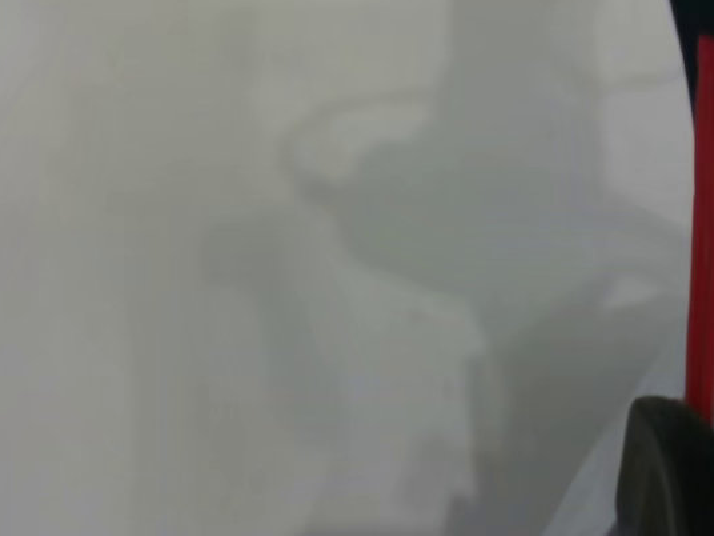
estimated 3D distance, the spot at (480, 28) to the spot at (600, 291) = 112 millimetres
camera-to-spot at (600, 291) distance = 293 millimetres
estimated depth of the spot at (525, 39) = 316 millimetres
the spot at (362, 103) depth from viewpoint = 313 millimetres
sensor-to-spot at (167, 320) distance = 296 millimetres
